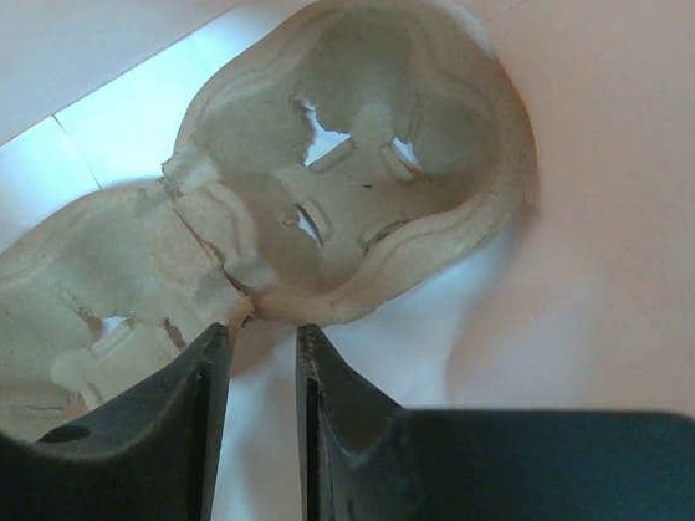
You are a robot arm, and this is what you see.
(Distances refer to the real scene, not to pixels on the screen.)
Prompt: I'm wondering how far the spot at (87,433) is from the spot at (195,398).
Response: 3.6 centimetres

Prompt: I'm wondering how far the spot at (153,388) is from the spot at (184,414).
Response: 0.7 centimetres

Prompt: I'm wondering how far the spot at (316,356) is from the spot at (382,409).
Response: 3.3 centimetres

